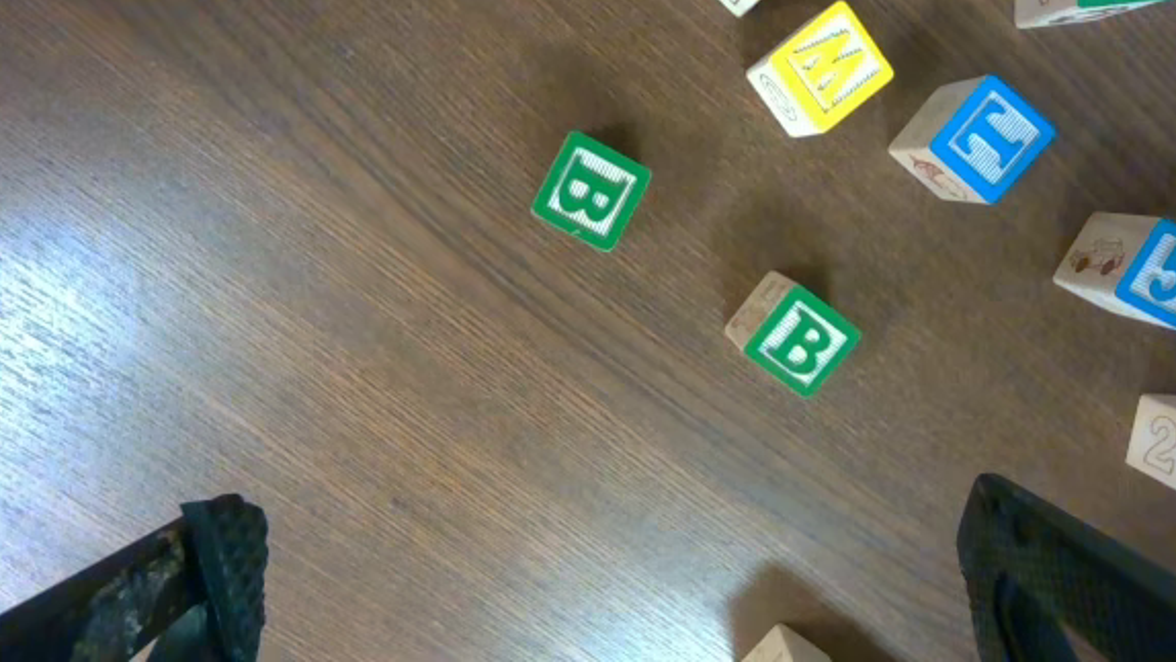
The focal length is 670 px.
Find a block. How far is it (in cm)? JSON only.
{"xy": [976, 136], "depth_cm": 21.3}
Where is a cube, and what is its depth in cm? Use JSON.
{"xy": [1146, 265], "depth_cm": 22.1}
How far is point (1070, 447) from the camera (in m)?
0.27
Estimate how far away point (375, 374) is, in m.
0.26
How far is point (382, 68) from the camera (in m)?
0.24
